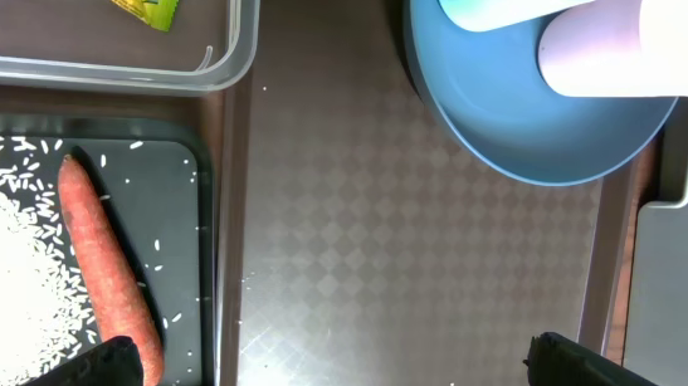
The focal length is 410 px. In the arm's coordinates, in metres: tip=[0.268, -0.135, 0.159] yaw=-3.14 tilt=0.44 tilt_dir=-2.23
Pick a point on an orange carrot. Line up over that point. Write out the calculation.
Orange carrot: at (117, 299)
Where the gripper would land: (256, 236)
Gap right in the image ≈ -0.075 m
Gap up in the image ≈ -0.029 m
Image right, in the arm's axes = (cos(yaw), sin(yaw)) = (cos(-3.14), sin(-3.14)) = (-1.000, -0.002)
Image up, in the arm's axes = (-sin(yaw), cos(yaw)) = (0.002, -1.000)
Move = gap right * image right + gap up * image up = -0.075 * (-1.000, -0.002) + (-0.029) * (0.002, -1.000) = (0.075, 0.029) m
Goal = tip + move = (0.268, -0.135) + (0.075, 0.029) = (0.343, -0.106) m
Distance to move = sqrt(0.075^2 + 0.029^2) = 0.080 m
Lined up already (within 0.02 m)? 0.080 >= 0.02, so no
